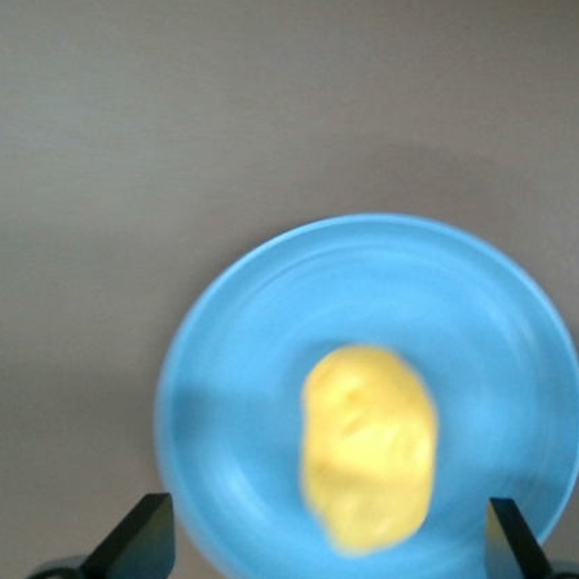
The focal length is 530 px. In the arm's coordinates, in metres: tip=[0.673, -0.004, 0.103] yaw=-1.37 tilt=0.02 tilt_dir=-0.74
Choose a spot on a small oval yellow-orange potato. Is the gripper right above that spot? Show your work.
Small oval yellow-orange potato: pixel (370, 410)
Going straight down, the gripper lands at: (340, 443)
Offset right in the picture ≈ 0.013 m
Offset up in the picture ≈ 0.013 m
Picture right, in the arm's axes = (cos(yaw), sin(yaw)) = (cos(-1.37), sin(-1.37)) = (0.199, -0.980)
Picture up, in the arm's axes = (-sin(yaw), cos(yaw)) = (0.980, 0.199)
Move = offset right × picture right + offset up × picture up = 0.013 × (0.199, -0.980) + 0.013 × (0.980, 0.199) = (0.015, -0.010) m
Target = tip + move = (0.673, -0.004) + (0.015, -0.010) = (0.688, -0.014) m
Distance to move = √(0.015² + (-0.010)²) = 0.018 m
Lined up (within 0.02 m)? 0.018 < 0.02, so yes
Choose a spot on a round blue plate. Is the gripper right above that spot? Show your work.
Round blue plate: pixel (416, 286)
Going straight down, the gripper lands at: (340, 443)
Offset right in the picture ≈ 0.036 m
Offset up in the picture ≈ 0.063 m
Picture right, in the arm's axes = (cos(yaw), sin(yaw)) = (cos(-1.37), sin(-1.37)) = (0.199, -0.980)
Picture up, in the arm's axes = (-sin(yaw), cos(yaw)) = (0.980, 0.199)
Move = offset right × picture right + offset up × picture up = 0.036 × (0.199, -0.980) + 0.063 × (0.980, 0.199) = (0.069, -0.023) m
Target = tip + move = (0.673, -0.004) + (0.069, -0.023) = (0.742, -0.027) m
Distance to move = √(0.069² + (-0.023)²) = 0.073 m
Lined up (within 0.02 m)? 0.073 ≥ 0.02, so no
